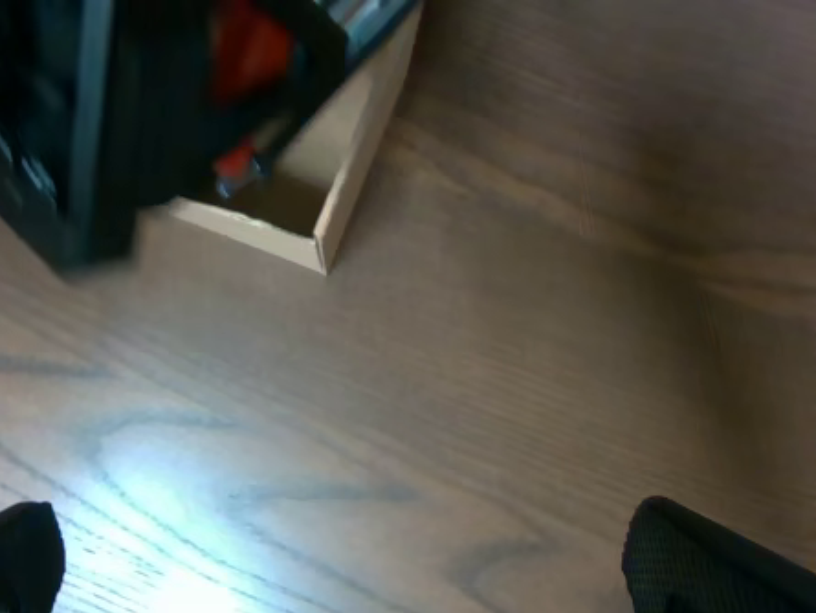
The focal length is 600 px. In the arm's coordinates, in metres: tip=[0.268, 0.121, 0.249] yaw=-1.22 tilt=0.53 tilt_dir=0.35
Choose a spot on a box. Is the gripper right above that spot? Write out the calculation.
Box: at (310, 177)
Spot straight below the gripper: (341, 433)
Offset right in the picture ~ -0.020 m
Offset up in the picture ~ 0.153 m
Picture right, in the arm's axes = (cos(yaw), sin(yaw)) = (cos(-1.22), sin(-1.22)) = (0.344, -0.939)
Picture up, in the arm's axes = (-sin(yaw), cos(yaw)) = (0.939, 0.344)
Move = offset right * picture right + offset up * picture up = -0.020 * (0.344, -0.939) + 0.153 * (0.939, 0.344) = (0.137, 0.071) m
New position = tip + move = (0.268, 0.121) + (0.137, 0.071) = (0.405, 0.192) m
Distance to move = sqrt(0.137**2 + 0.071**2) = 0.154 m
Lined up (within 0.02 m)? 0.154 >= 0.02, so no
